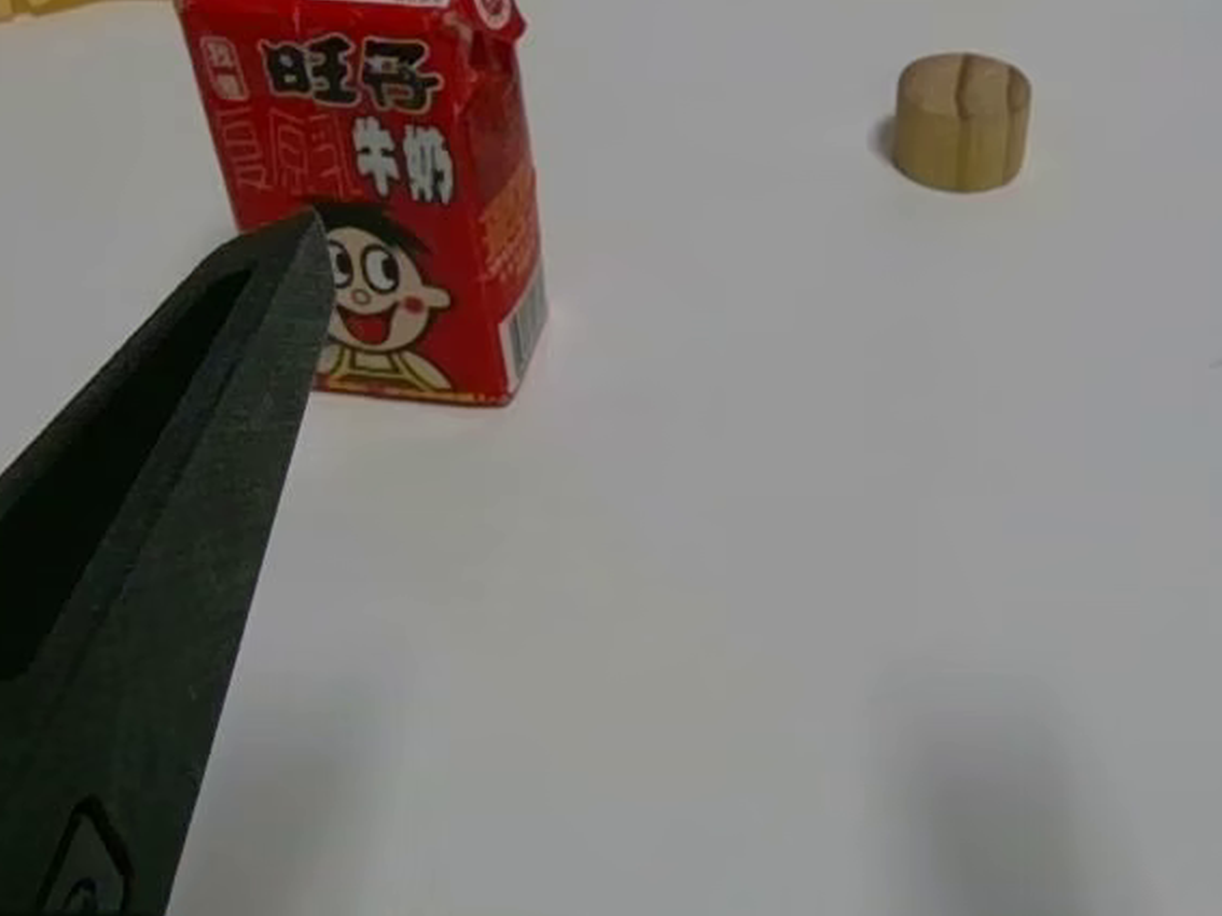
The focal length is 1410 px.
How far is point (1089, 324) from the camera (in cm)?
30.1
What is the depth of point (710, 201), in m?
0.337
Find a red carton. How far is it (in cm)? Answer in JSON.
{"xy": [348, 22], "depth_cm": 22.6}
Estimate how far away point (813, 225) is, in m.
0.329
